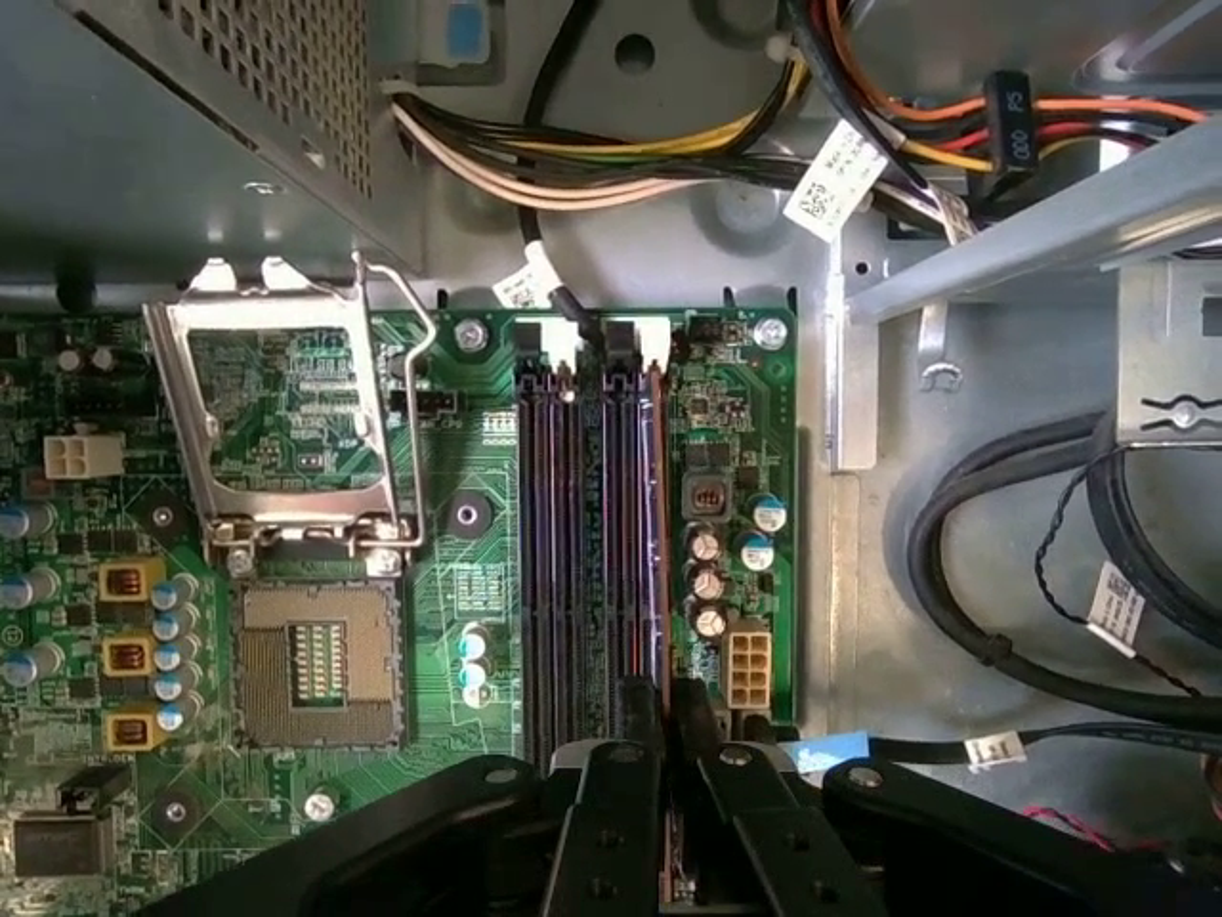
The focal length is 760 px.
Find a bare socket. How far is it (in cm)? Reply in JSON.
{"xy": [327, 660], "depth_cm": 18.5}
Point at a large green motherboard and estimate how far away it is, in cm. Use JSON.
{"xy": [461, 633], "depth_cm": 18.5}
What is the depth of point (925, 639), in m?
0.201
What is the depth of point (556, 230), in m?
0.187
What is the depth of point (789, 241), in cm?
19.0
